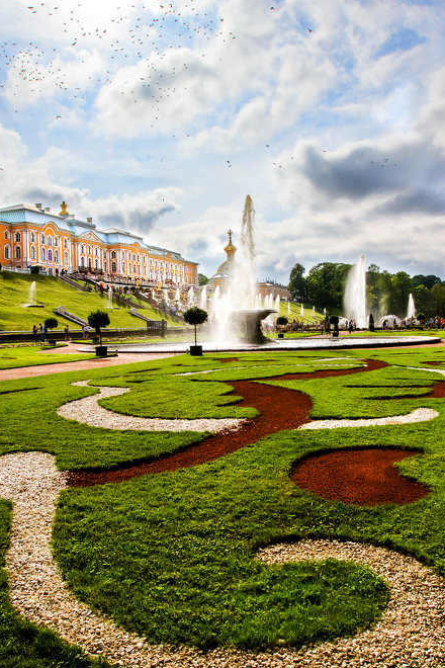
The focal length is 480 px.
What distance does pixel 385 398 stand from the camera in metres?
10.0

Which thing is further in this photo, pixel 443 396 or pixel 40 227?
pixel 40 227

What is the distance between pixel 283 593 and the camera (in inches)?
128

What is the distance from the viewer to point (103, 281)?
7663 centimetres

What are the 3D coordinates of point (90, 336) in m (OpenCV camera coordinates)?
(-10.20, 0.22, 37.09)

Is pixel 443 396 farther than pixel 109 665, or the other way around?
pixel 443 396

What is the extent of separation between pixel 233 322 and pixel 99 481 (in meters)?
22.9

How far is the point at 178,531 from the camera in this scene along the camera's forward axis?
13.5ft

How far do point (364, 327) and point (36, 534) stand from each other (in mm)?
56128

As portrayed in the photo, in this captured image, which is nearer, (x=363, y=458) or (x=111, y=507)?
(x=111, y=507)

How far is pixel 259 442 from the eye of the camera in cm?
673

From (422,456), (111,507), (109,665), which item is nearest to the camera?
(109,665)

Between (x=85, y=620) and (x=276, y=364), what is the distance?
1369 centimetres

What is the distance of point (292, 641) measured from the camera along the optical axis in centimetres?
282

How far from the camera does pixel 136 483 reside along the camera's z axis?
531 centimetres

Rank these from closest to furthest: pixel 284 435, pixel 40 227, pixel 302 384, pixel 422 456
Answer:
1. pixel 422 456
2. pixel 284 435
3. pixel 302 384
4. pixel 40 227

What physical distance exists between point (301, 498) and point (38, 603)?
2.51 meters

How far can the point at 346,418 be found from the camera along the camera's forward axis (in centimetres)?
811

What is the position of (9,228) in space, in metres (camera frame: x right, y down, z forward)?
(-32.95, -16.31, 74.33)

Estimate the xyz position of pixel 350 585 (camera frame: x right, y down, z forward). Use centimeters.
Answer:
(90, 176, 335)

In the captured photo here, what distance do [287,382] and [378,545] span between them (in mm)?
8623

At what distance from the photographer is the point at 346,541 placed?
3.97 metres

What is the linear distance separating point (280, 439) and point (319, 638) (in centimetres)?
394
